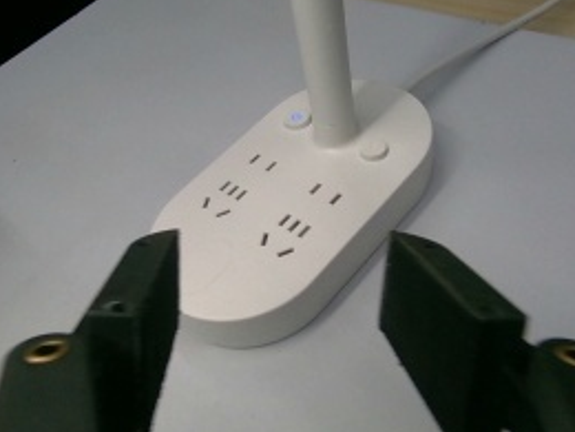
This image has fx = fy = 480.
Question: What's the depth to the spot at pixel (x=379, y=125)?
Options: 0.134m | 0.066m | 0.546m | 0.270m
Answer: 0.270m

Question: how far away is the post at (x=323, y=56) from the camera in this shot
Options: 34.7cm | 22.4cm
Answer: 22.4cm

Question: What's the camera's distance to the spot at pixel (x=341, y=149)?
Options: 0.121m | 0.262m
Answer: 0.262m

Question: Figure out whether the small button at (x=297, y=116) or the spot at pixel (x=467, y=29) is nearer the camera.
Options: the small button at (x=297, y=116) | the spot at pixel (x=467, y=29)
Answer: the small button at (x=297, y=116)

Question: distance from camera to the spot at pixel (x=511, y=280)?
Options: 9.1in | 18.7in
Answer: 9.1in

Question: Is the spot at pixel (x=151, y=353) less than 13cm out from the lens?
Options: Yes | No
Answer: Yes

